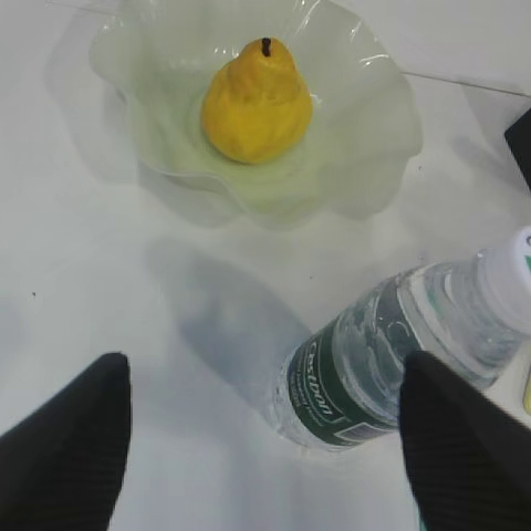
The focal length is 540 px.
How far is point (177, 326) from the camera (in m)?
0.309
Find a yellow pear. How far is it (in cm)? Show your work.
Pixel: (258, 107)
Opposite edges: (208, 136), (300, 75)
Size in the image = sqrt((300 - 208)^2 + (136 - 75)^2) = 110 px
Actual size ≈ 6.9 cm
Depth = focal length * actual size / size in the image = 540 * 6.9 / 110 = 33.9 cm
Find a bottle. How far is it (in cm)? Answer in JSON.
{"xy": [469, 312], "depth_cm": 18.4}
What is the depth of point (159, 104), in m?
0.376
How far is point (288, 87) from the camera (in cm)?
33.2
